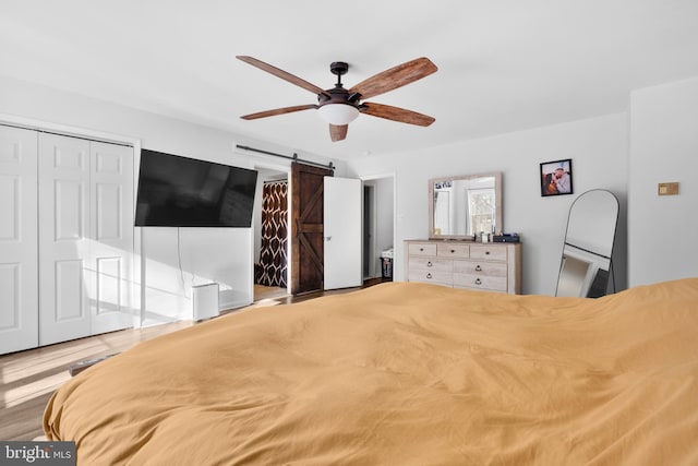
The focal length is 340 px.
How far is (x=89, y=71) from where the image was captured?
2.79m

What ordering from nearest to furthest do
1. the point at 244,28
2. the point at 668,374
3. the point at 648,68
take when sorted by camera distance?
the point at 668,374 → the point at 244,28 → the point at 648,68

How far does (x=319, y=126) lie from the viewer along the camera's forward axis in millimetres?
4180

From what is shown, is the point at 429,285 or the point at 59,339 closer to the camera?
the point at 429,285

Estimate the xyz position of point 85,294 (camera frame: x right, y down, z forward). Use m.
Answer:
(-2.56, 0.59, 3.32)

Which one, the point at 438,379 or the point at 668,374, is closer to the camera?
the point at 668,374

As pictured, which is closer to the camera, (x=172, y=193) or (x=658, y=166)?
(x=658, y=166)

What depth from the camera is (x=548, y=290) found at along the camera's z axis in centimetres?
423

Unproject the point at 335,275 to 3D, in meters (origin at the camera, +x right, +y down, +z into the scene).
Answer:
(-0.23, 0.73, 5.87)

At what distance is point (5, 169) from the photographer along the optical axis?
2879mm

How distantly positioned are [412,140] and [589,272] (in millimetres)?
2674

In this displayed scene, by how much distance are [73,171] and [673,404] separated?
13.8 ft

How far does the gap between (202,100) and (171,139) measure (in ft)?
2.62

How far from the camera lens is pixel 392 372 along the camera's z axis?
3.40 ft

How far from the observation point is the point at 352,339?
1303mm

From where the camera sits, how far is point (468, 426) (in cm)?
75

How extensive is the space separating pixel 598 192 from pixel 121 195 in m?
5.10

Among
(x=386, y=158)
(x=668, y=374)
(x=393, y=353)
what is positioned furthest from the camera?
(x=386, y=158)

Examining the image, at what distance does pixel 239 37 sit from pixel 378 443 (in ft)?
8.13

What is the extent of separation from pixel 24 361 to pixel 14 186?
1.47 metres

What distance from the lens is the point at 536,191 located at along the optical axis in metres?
4.30

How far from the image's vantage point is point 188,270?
4.05 meters

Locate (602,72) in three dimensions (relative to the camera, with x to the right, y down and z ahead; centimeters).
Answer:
(207, -131, 279)
